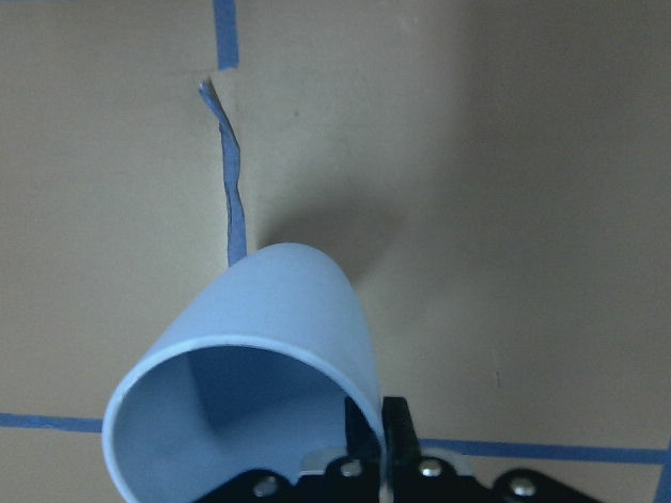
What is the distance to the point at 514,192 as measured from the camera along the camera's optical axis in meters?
0.231

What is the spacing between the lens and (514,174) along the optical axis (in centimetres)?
22.8

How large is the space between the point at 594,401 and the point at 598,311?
54mm

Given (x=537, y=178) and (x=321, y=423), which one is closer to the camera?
(x=321, y=423)

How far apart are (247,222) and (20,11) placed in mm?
136

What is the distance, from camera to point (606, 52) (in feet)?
0.679

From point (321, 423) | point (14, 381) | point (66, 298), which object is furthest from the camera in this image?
point (14, 381)

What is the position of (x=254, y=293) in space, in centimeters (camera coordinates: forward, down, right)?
(16.6, 1.4, -2.7)

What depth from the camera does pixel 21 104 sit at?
0.237 m

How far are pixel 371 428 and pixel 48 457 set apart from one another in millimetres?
271

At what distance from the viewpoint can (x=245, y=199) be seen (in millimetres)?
245

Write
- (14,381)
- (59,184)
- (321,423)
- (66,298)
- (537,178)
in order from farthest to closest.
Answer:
(14,381), (66,298), (59,184), (537,178), (321,423)

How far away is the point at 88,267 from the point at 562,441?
275 mm

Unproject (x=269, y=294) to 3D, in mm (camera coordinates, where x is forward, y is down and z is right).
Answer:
(166, 14, -22)

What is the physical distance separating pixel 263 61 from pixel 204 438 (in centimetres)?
15.8

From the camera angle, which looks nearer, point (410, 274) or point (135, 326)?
point (410, 274)

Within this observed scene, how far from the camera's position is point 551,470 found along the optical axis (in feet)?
0.928

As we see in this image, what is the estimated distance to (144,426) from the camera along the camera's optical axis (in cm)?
16.6

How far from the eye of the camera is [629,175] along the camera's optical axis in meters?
0.223

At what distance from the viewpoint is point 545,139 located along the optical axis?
0.222 m

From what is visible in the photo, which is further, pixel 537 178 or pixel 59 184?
pixel 59 184

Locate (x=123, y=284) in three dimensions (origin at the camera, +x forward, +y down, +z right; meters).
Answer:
(0.267, 0.018, -0.113)

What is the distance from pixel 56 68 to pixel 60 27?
1.8 centimetres
